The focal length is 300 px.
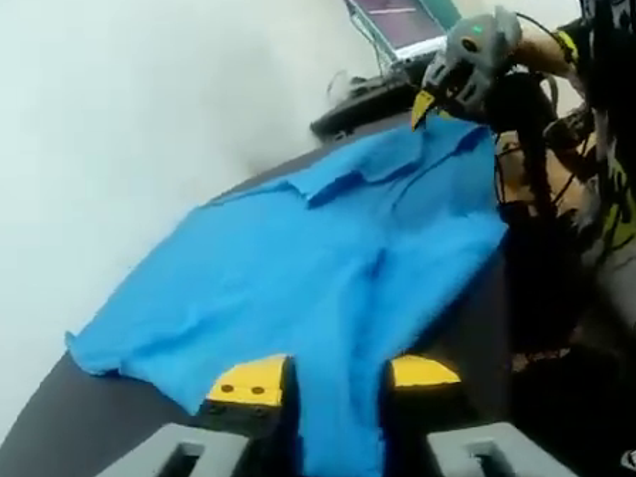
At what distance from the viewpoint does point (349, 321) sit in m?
0.139

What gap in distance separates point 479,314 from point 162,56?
101.8cm

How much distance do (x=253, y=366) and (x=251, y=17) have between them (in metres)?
1.433

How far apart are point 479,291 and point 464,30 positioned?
0.296 meters

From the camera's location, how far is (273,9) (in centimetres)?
117.8

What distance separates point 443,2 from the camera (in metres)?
0.650

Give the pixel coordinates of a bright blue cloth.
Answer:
(321,266)

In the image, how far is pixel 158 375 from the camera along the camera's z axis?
0.611 feet

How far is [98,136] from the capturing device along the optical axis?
22.25 inches

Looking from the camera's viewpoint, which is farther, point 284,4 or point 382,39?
point 284,4

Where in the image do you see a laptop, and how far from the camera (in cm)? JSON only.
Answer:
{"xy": [389, 17], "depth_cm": 52.1}

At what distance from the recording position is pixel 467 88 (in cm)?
30.7

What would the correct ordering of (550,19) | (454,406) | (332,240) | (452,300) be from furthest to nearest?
(550,19)
(332,240)
(452,300)
(454,406)

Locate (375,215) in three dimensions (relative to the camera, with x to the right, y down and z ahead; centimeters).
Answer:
(4.6, -1.9, 23.6)

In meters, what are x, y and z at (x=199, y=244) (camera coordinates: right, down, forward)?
(-0.180, 0.011, 0.433)

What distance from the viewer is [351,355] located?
0.401ft

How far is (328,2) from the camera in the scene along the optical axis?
1.688 metres

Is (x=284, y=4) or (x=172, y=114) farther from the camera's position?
(x=284, y=4)

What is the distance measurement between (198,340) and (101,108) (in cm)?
71.2
